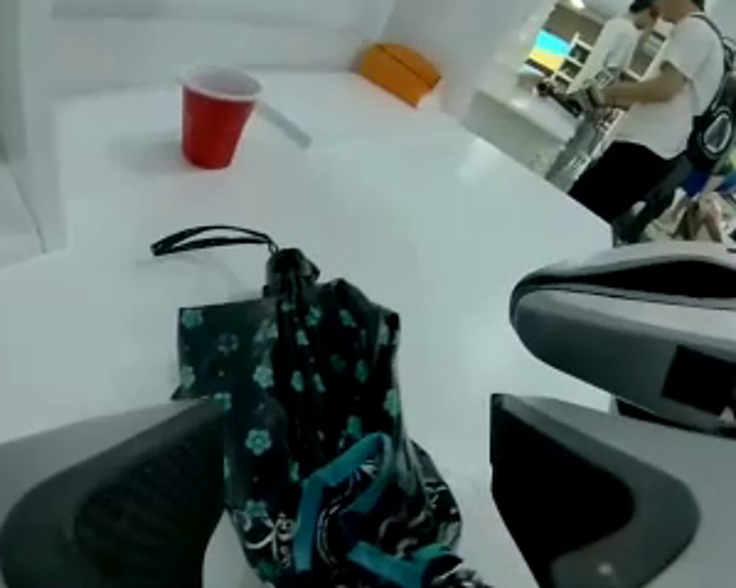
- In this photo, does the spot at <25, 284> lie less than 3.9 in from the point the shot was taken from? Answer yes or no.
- no
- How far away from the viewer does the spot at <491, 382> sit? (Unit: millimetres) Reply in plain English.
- The distance between the lens and the spot at <491, 382> is 277 mm.
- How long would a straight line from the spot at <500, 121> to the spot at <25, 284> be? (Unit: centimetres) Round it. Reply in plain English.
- The 3D distance between the spot at <500, 121> and the spot at <25, 284> comes to 139 cm.
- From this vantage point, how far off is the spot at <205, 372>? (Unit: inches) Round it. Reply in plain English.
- Measured from the camera, the spot at <205, 372> is 6 in away.
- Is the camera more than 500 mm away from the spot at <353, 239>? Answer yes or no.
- no
